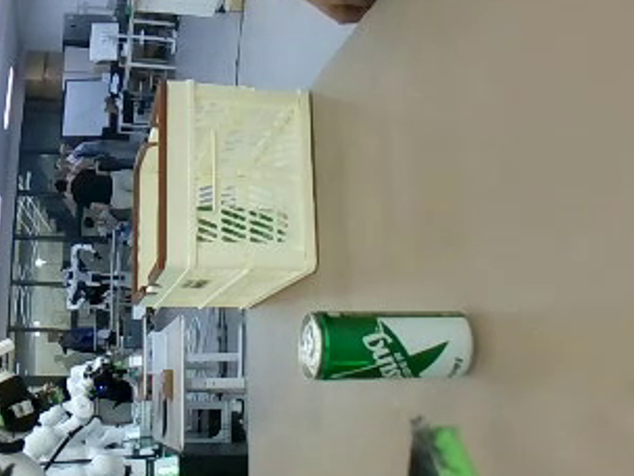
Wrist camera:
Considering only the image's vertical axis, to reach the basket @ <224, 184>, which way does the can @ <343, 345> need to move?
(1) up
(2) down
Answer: 1
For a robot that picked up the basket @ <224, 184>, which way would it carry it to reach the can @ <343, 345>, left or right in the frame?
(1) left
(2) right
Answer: 2
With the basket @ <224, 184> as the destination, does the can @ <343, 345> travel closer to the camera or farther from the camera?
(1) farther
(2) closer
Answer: 1
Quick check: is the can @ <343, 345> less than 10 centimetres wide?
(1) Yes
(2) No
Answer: 1
